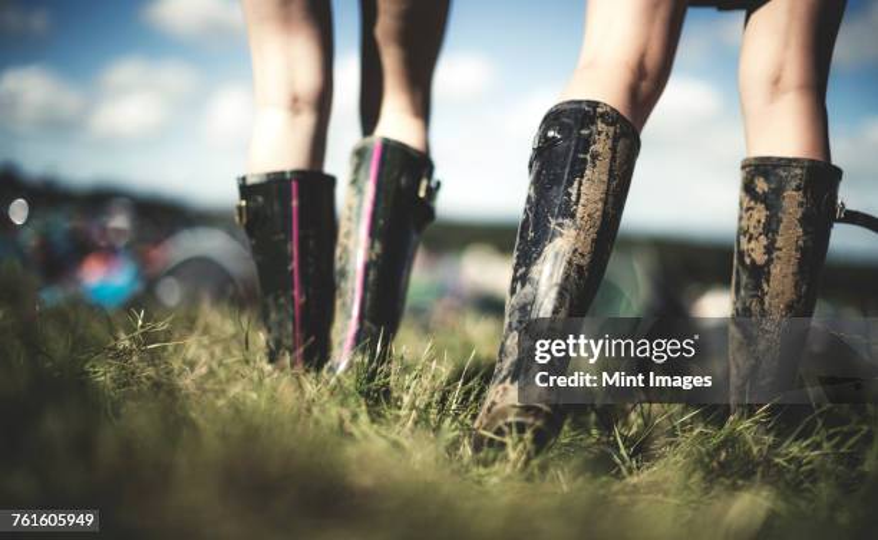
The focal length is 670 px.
Which of these two is further from the camera: the muddy wellington boot near (560, 247), the boot with pink stripe near (378, 246)? Use a full sentence.
From the camera's viewpoint, the farther of the muddy wellington boot near (560, 247) and the boot with pink stripe near (378, 246) is the boot with pink stripe.
How long is the muddy wellington boot near (560, 247) physically, in m? Use a full sentence.
Based on the photo, the length of the muddy wellington boot near (560, 247) is estimated at 0.362 meters.
How much is the distance from the boot with pink stripe near (378, 246) to the muddy wellington boot near (560, 247), in m? Use a full sentence.
The 3D distance between the boot with pink stripe near (378, 246) and the muddy wellington boot near (560, 247) comes to 0.304 meters.
